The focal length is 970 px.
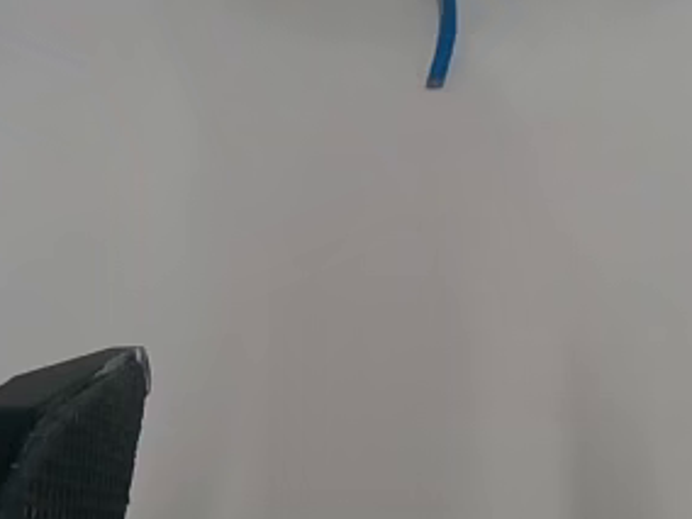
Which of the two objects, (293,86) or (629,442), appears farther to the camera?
(293,86)

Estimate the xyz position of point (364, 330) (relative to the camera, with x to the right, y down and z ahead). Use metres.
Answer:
(0.005, 0.018, 0.243)

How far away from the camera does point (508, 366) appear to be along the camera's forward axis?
22.9 centimetres

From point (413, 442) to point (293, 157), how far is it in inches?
4.38

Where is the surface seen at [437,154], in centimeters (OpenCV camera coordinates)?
(2.8, -3.1, 28.9)

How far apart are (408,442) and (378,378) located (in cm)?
2.0

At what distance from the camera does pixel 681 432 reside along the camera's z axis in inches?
8.26

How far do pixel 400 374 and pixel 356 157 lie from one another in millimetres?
85

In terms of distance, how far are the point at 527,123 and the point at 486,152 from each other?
0.019m

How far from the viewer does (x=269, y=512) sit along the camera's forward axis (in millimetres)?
208

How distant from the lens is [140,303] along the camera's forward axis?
0.258 meters

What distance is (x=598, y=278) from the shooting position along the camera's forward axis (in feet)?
0.807

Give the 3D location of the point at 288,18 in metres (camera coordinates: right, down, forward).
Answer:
(-0.020, -0.087, 0.352)

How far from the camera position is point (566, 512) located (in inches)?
7.86

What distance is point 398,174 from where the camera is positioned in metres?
0.285

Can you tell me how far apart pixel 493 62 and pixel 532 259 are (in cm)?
9.2

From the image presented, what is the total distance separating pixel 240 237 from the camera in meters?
0.272

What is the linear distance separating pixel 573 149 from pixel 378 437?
0.376 ft

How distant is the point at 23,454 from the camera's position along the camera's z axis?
0.242 feet
